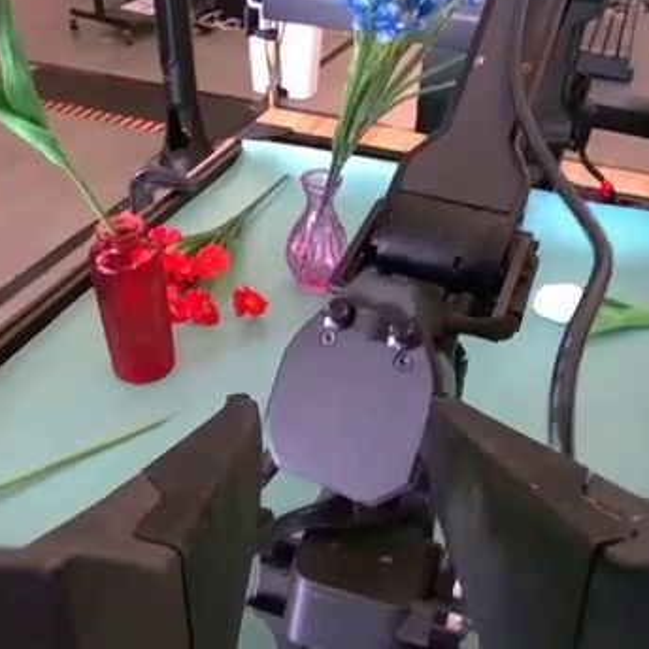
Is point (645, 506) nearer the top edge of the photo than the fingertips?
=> No.
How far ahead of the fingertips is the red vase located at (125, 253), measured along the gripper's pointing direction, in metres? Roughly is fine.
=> About 0.33 m.
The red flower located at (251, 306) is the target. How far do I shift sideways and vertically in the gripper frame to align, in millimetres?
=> The in-plane displacement from the gripper axis to the red flower located at (251, 306) amounts to 47 mm to the left and 121 mm down.
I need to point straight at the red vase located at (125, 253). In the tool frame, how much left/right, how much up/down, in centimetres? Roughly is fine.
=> To line the gripper up with the red vase located at (125, 253) in its own frame, it should move 13 cm to the left and 5 cm down.
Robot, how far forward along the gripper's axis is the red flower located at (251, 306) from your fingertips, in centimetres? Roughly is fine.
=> The red flower located at (251, 306) is 41 cm ahead.
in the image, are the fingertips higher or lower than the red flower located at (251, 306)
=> The fingertips are lower in the image.
